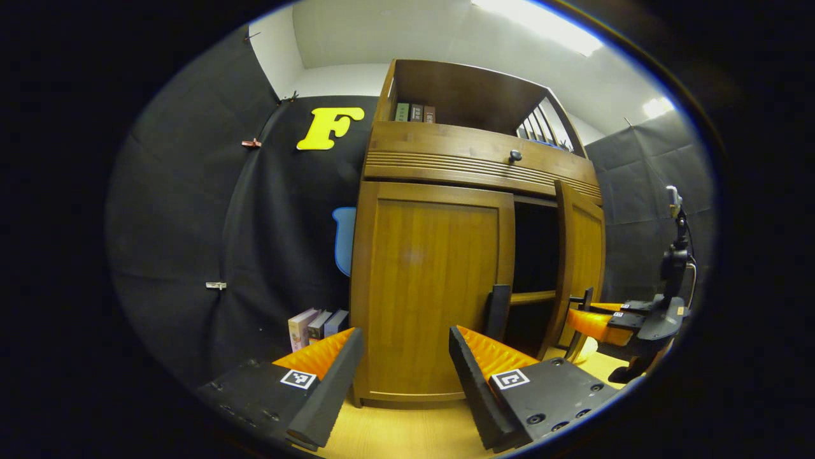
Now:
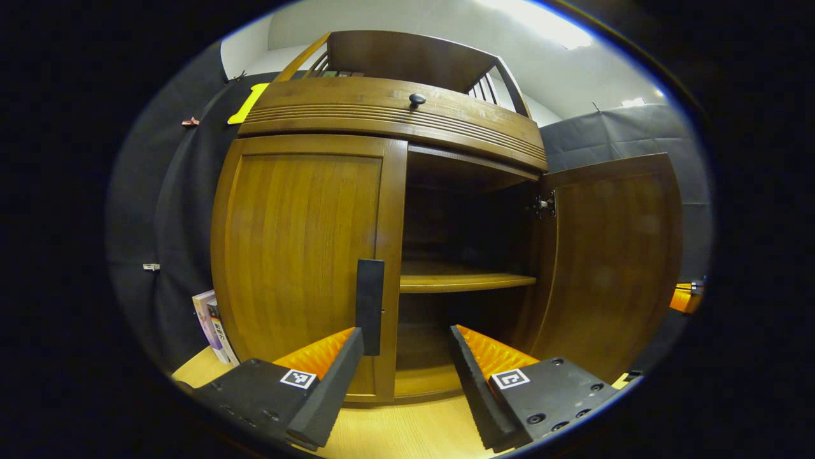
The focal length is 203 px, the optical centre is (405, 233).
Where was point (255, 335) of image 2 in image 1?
[382, 352]
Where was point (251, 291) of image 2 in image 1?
[391, 316]
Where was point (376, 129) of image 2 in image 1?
[490, 184]
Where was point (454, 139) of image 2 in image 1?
[544, 190]
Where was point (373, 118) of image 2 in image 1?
[486, 173]
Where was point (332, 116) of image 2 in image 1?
[454, 169]
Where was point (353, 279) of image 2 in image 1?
[481, 301]
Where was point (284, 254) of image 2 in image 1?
[428, 285]
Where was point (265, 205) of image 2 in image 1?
[410, 245]
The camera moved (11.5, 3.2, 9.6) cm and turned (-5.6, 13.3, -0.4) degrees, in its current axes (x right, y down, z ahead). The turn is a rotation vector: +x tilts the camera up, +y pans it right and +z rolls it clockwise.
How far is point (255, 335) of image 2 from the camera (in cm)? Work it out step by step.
Same point in image 1: (382, 352)
Lens distortion: too large to triangulate
Estimated depth: about 20.5 cm
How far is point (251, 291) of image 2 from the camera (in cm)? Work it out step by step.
Same point in image 1: (391, 316)
Lens distortion: too large to triangulate
Estimated depth: about 20.8 cm
